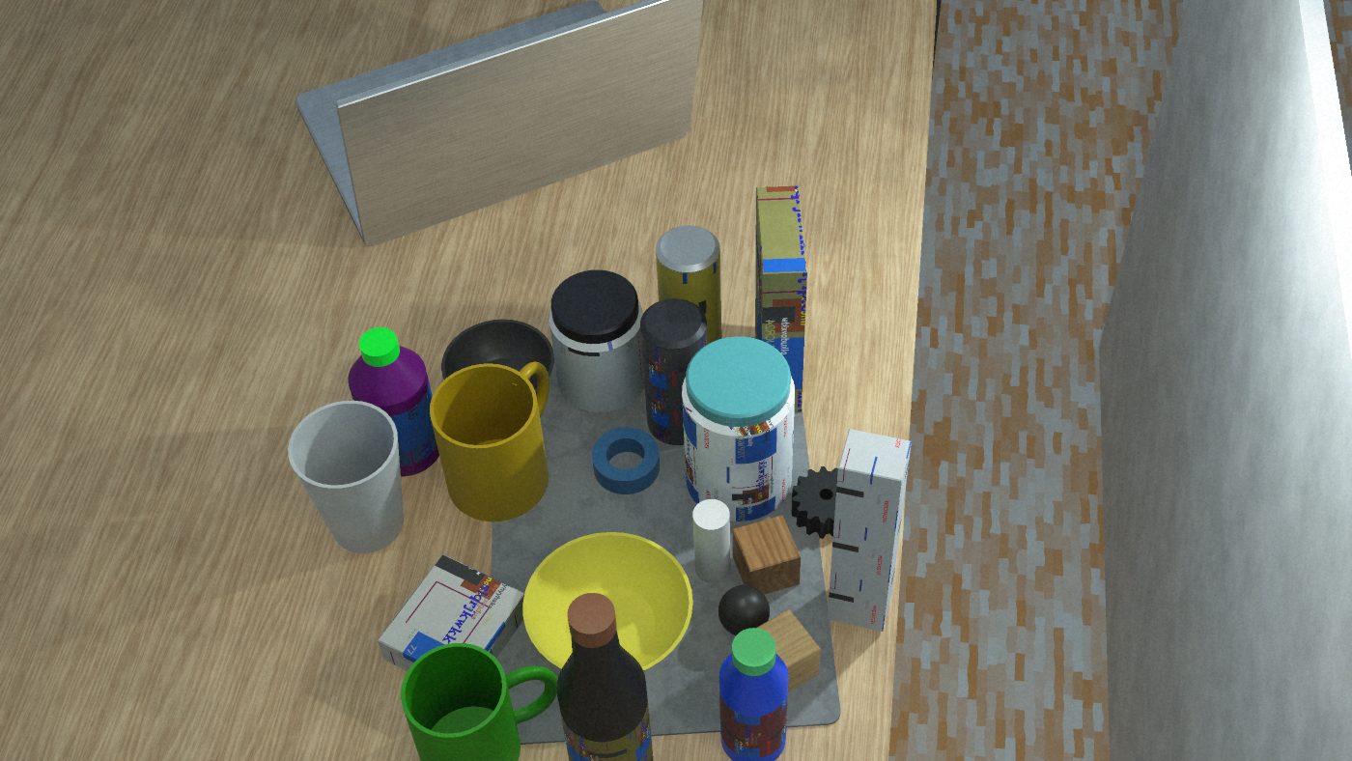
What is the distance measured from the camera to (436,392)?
1324mm

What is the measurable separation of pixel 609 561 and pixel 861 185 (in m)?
0.490

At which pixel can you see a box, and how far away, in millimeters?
(781,277), 1293 millimeters

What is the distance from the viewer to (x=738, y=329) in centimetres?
149.1

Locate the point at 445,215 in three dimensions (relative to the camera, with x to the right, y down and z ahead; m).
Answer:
(-0.218, -0.156, 1.579)

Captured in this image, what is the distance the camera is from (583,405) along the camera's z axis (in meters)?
1.424

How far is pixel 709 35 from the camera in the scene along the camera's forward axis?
174.6 centimetres

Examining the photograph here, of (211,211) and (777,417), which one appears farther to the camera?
(211,211)

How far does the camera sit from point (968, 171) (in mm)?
2692

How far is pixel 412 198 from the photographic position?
1532 mm

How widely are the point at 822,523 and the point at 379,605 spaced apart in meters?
0.357

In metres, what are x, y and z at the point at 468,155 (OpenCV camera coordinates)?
(-0.188, -0.204, 1.514)

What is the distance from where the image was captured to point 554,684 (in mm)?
1208

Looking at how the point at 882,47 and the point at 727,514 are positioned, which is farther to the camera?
the point at 882,47

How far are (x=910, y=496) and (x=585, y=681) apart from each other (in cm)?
127.6

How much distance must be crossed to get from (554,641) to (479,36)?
2.399 ft

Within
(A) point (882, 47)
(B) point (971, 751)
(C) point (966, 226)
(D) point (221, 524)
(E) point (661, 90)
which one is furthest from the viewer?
(C) point (966, 226)

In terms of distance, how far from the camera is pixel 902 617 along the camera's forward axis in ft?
7.148
